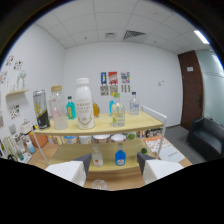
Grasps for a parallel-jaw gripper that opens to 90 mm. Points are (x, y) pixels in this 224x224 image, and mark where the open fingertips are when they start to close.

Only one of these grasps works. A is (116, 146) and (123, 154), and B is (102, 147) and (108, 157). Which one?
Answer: A

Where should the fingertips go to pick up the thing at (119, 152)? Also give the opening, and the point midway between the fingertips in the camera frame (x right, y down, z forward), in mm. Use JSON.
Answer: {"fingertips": [[112, 150], [127, 150]], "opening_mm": 55, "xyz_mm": [29, 136, 291]}

